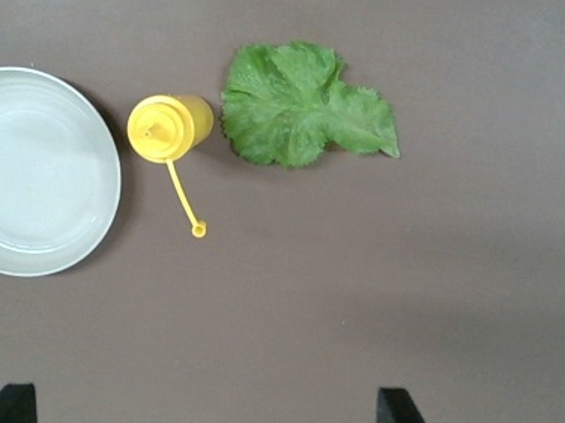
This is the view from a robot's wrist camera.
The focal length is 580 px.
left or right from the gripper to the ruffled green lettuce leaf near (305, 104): right
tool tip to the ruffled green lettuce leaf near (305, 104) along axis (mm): 368
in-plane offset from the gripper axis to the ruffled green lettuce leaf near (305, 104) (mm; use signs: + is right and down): [64, -94]
